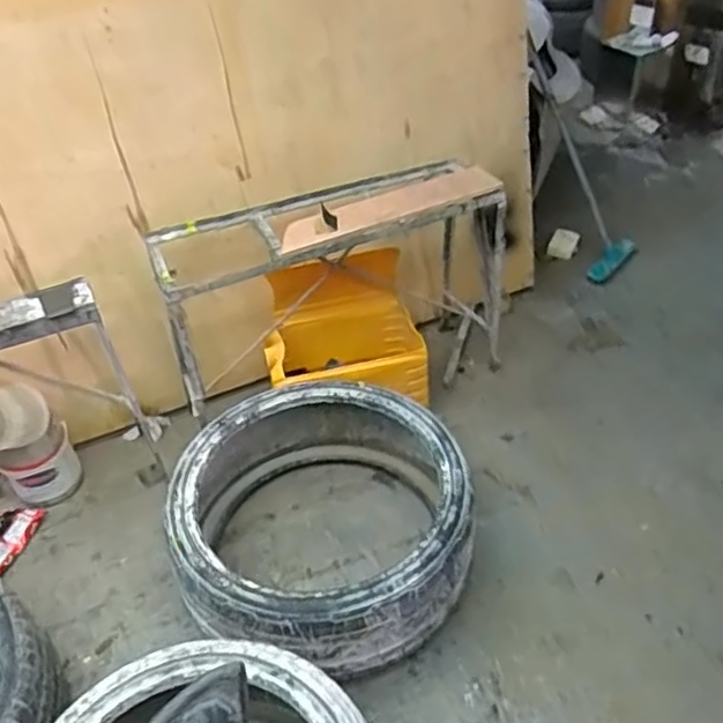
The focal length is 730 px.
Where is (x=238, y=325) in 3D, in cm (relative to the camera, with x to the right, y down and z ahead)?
(-32.7, -9.7, 194.5)

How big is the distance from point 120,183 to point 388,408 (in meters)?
0.812

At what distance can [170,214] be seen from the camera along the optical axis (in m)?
1.760

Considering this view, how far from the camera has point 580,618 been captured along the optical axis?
1497 mm

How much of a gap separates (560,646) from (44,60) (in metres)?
1.596

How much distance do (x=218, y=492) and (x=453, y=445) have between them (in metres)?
0.594

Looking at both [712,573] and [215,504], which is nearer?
[712,573]

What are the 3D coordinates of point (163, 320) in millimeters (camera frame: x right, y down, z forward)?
(-495, -102, 1826)

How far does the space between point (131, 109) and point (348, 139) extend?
51.0 cm

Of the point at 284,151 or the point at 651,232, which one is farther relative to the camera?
the point at 651,232

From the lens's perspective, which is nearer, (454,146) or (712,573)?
(712,573)

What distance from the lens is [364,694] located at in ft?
4.597

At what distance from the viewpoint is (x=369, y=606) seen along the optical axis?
1284 mm

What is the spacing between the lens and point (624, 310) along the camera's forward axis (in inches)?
85.02

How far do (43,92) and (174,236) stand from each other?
0.394m

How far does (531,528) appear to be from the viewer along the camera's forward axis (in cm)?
165.3

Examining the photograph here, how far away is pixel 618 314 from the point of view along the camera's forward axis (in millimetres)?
2151

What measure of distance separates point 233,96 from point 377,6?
38.3 centimetres

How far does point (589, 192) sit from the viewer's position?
2.551 meters

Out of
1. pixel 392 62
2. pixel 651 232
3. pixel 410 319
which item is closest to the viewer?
pixel 392 62

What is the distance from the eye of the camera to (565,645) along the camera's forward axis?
1.460m

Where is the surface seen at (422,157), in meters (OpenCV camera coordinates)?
(0.153, -0.515, 1.848)

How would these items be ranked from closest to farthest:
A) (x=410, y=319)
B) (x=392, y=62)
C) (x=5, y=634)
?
(x=5, y=634) → (x=392, y=62) → (x=410, y=319)
